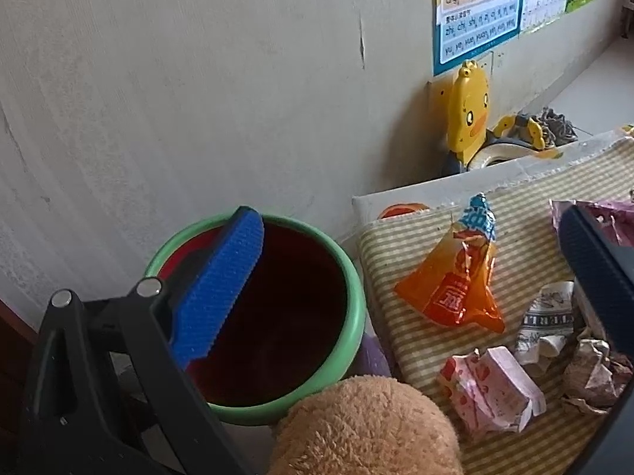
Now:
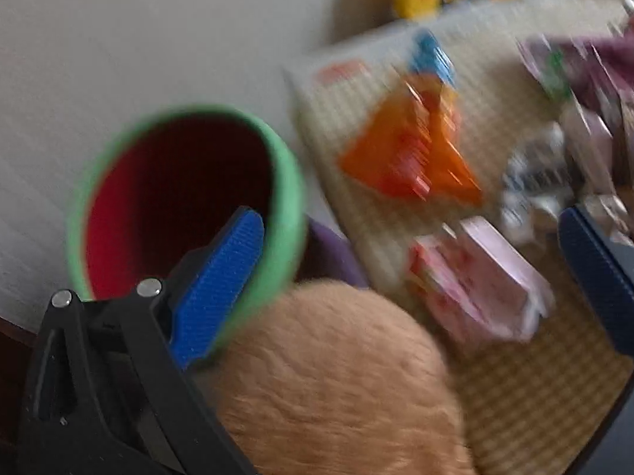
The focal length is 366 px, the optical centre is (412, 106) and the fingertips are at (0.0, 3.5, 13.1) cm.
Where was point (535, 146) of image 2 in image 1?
[550, 294]
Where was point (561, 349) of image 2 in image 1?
[546, 443]
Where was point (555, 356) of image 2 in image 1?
[541, 448]
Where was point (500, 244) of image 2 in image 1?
[513, 365]
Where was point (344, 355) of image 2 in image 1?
[392, 425]
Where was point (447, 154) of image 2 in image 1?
[483, 294]
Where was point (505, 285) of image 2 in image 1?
[512, 392]
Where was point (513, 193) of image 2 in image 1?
[528, 329]
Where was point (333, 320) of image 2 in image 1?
[386, 401]
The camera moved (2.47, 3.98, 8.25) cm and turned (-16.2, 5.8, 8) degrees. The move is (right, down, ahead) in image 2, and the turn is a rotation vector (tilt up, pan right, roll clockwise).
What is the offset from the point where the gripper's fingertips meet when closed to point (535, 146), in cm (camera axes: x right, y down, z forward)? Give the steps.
Same point in image 1: (550, 294)
Lens distortion: too large to triangulate
Estimated depth ≈ 25.2 cm
Right of the camera ≈ 8.9 cm
Down from the camera ≈ 2.9 cm
Offset = (right, down, depth) - fingertips = (8.9, 2.9, 25.2) - (0.0, 3.5, 13.1) = (8.9, -0.6, 12.1) cm
Between the fingers? no
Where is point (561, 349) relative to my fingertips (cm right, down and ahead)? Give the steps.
Same point in image 1: (546, 443)
Lens distortion: too large to triangulate
Estimated depth ≈ 18.4 cm
Right of the camera ≈ 9.7 cm
Down from the camera ≈ 15.8 cm
Offset = (right, down, depth) - fingertips = (9.7, 15.8, 18.4) - (0.0, 3.5, 13.1) = (9.7, 12.3, 5.3) cm
Between the fingers? no
